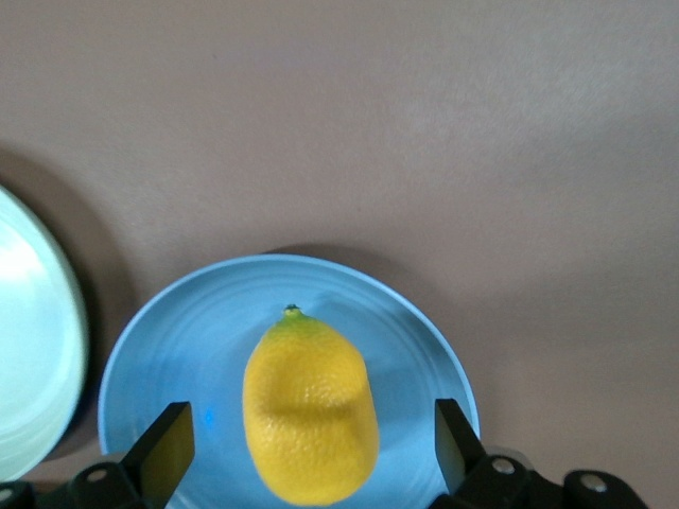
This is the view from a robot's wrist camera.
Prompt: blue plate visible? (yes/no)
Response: Yes.

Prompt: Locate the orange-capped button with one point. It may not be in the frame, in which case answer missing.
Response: missing

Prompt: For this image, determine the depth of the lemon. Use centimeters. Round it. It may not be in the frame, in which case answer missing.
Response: 17 cm.

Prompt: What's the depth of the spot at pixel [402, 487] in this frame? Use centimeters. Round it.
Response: 22 cm.

